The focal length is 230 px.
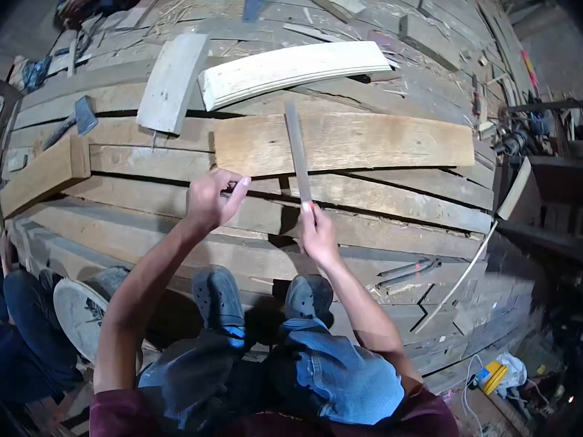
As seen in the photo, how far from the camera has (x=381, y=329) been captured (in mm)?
336

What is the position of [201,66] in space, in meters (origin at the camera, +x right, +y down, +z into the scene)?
(-0.207, -0.349, 0.396)

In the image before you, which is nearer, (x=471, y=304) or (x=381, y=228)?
(x=381, y=228)

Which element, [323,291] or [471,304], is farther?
[471,304]

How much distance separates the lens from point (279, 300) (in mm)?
630

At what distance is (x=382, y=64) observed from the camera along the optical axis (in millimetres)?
454

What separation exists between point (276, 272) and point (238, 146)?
0.297m

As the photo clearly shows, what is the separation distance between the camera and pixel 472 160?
1.532 ft

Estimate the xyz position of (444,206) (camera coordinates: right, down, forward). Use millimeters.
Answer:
(450, -35, 548)

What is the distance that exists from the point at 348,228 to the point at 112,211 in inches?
23.05

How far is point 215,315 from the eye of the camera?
0.464 m

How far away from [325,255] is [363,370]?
0.205 m

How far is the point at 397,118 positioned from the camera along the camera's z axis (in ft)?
1.379

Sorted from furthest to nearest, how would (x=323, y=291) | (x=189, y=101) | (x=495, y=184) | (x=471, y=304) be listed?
(x=471, y=304), (x=495, y=184), (x=323, y=291), (x=189, y=101)

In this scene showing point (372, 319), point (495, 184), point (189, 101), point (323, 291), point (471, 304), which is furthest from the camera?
point (471, 304)

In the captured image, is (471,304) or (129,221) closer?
(129,221)

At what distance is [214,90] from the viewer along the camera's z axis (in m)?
0.389

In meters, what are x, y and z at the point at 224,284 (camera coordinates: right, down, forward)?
(-0.152, 0.149, 0.474)

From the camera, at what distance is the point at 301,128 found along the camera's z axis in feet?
1.291

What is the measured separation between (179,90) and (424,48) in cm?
83.5

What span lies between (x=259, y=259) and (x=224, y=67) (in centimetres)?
44.3

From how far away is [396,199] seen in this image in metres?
0.524

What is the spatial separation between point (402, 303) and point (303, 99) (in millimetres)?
750
